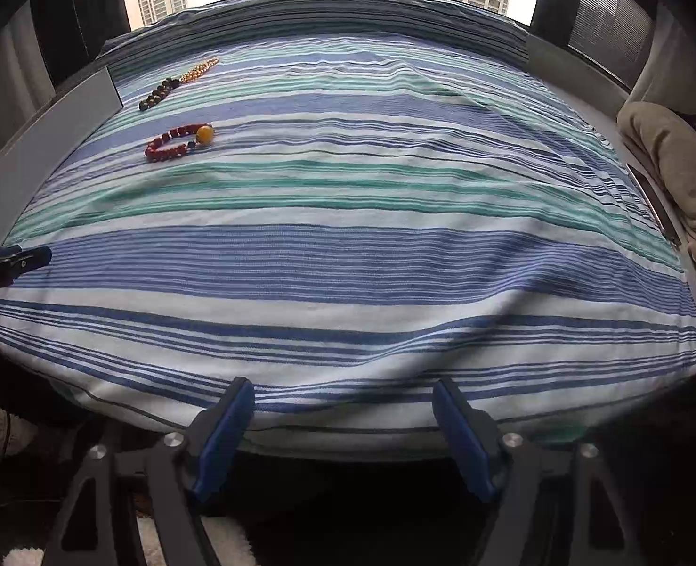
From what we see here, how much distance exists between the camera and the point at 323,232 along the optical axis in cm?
17.9

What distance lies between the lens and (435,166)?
218 millimetres

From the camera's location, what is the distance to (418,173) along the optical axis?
21.2cm

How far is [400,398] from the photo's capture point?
12.8 cm

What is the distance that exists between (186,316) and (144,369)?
0.041 meters

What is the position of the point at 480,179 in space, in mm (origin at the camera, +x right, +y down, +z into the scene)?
(112, -89, 217)

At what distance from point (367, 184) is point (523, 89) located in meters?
0.468

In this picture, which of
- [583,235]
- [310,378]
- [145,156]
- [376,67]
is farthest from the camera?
[376,67]

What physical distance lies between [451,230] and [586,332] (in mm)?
124

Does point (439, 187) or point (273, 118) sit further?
point (273, 118)

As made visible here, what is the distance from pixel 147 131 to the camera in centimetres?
26.1

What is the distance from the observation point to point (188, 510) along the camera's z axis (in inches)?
1.61

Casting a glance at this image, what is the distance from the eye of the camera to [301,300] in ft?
0.509

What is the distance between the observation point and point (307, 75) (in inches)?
12.48

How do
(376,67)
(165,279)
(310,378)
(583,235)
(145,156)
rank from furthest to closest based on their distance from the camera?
(376,67) → (145,156) → (583,235) → (165,279) → (310,378)

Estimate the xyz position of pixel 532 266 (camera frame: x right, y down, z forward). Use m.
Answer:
(0.126, -0.013, 0.170)

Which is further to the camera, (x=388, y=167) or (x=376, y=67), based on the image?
(x=376, y=67)

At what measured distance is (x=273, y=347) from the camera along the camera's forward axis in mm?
142

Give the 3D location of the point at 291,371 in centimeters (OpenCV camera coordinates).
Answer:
(-2.8, 4.3, 13.7)

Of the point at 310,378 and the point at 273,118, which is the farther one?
the point at 273,118

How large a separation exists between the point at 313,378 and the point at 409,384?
47 millimetres

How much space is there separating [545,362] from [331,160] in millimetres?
209

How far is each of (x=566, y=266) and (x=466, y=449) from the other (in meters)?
0.174
